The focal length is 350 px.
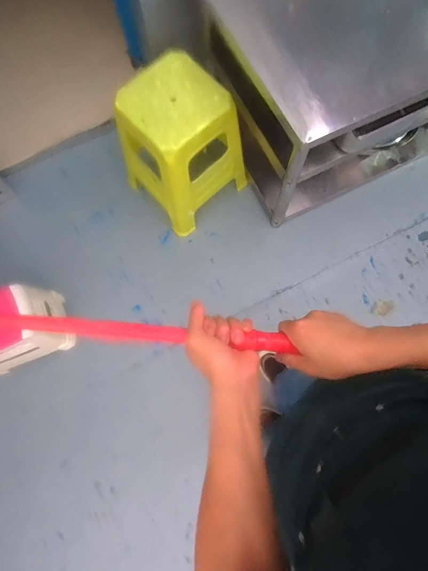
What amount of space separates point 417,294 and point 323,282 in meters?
0.376

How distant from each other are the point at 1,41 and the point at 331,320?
1.783 meters

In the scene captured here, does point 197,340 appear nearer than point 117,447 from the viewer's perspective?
Yes

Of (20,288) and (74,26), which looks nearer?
(20,288)

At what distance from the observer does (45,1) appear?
4.740 ft

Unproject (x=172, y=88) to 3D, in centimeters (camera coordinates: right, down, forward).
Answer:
(-12.7, -59.8, 107.0)

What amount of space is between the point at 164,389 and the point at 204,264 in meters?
0.511

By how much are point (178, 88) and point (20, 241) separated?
102.3 centimetres

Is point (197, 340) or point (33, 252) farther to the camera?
point (33, 252)

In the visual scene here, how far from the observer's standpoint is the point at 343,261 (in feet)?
4.712

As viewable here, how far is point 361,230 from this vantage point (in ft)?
4.795

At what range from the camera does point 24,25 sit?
1.459 metres

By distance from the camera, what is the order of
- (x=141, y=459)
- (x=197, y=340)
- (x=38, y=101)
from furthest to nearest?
(x=38, y=101) → (x=141, y=459) → (x=197, y=340)

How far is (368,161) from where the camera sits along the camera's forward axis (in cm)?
148.7

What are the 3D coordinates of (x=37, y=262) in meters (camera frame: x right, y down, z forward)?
(-0.833, -0.107, 1.667)

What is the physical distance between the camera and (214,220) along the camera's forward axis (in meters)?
1.468

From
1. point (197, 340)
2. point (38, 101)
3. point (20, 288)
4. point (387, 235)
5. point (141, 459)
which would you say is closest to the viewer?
point (197, 340)

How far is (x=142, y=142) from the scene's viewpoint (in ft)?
3.580

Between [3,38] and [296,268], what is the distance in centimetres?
152.3

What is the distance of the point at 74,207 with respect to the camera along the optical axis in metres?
1.608

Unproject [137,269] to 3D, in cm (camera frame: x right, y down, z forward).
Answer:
(-30.6, -6.3, 142.3)

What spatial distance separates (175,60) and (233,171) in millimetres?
459

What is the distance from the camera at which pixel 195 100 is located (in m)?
1.069
